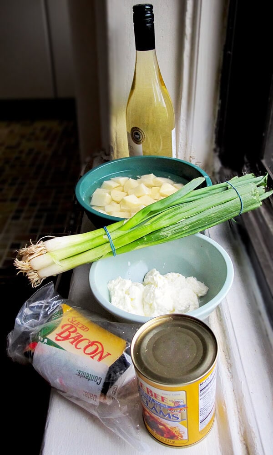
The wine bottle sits 872mm from the camera.
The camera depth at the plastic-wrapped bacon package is 659mm.
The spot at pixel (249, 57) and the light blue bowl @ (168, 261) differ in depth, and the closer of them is the light blue bowl @ (168, 261).
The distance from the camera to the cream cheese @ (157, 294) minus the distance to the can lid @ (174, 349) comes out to 125mm.
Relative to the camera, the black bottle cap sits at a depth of 785mm.
